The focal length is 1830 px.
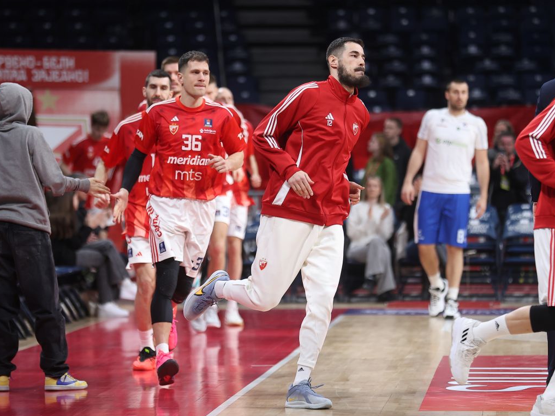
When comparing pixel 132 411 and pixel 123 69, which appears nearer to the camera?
pixel 132 411

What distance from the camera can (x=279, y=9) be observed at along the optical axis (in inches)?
1388

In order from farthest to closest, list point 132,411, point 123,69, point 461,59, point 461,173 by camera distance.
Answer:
point 461,59, point 123,69, point 461,173, point 132,411

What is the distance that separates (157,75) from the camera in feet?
44.2

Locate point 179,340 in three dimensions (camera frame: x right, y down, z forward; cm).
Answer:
(-83, 112, 1548)

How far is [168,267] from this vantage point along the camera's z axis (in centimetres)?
1165

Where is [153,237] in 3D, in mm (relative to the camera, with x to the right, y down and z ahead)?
(-791, 192, 11711)

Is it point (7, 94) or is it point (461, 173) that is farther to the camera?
point (461, 173)

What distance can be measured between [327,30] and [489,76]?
3541mm

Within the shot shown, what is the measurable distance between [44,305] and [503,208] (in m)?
12.2

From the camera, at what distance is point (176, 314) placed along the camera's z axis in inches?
754

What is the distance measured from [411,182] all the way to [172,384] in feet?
22.4

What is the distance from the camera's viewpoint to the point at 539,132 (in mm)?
9046

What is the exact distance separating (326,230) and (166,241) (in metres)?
1.77

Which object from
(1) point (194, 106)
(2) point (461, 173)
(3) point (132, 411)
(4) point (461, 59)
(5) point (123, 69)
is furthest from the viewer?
(4) point (461, 59)

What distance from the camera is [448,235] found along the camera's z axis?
58.0ft

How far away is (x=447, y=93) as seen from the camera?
17.9 metres

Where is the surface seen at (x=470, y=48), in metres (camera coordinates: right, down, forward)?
(3.31, -2.73, 31.40)

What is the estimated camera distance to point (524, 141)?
9156mm

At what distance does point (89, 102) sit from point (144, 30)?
9.48 metres

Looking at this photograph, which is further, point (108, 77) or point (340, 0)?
point (340, 0)

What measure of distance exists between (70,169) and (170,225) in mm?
11269

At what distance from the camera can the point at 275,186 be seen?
10.0 m
